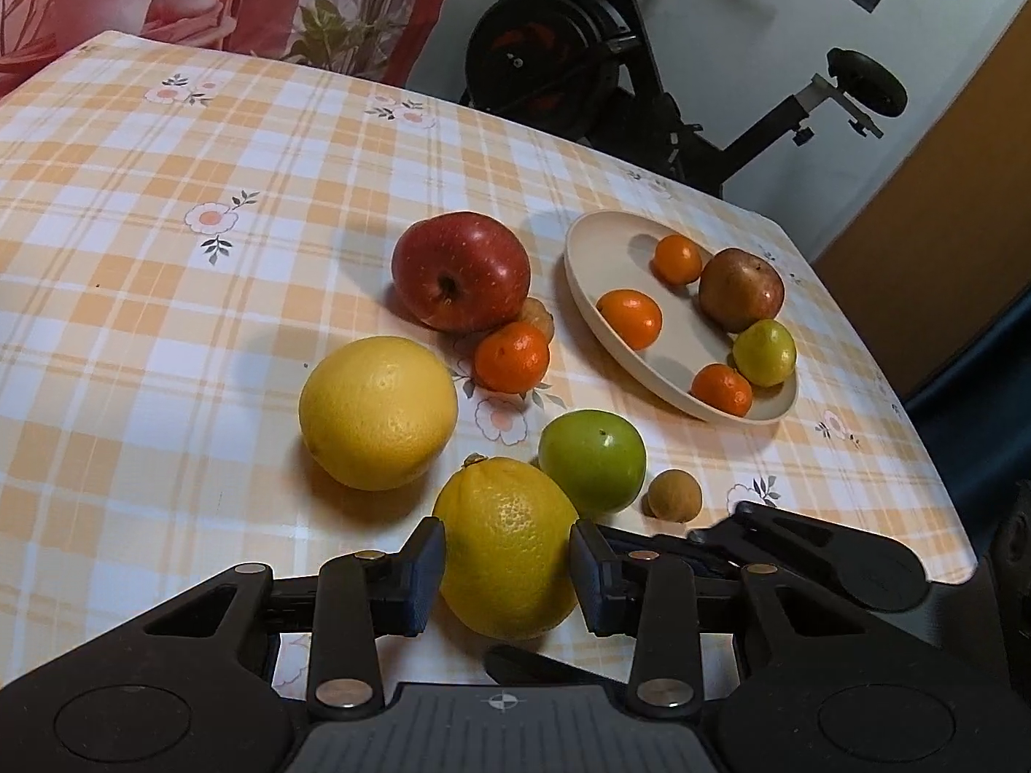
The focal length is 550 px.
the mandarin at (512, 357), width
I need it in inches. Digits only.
1.4
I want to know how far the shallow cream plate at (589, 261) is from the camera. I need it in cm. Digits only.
35.7
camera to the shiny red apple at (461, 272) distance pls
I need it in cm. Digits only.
24.2
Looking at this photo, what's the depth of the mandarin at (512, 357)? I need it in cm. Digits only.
24.9
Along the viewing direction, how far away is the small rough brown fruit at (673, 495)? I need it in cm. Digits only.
24.8
